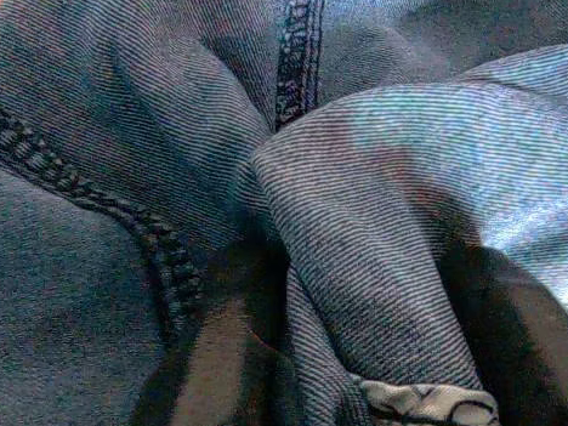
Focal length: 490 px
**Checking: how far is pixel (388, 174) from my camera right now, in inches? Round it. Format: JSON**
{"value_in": 3}

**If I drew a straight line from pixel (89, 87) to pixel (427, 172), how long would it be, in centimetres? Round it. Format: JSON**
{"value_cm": 7}

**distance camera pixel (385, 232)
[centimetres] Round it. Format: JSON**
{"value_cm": 7}

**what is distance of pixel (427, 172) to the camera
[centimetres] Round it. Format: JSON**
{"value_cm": 8}

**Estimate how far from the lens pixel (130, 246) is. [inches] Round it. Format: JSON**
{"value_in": 4}

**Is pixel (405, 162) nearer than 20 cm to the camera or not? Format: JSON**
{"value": true}

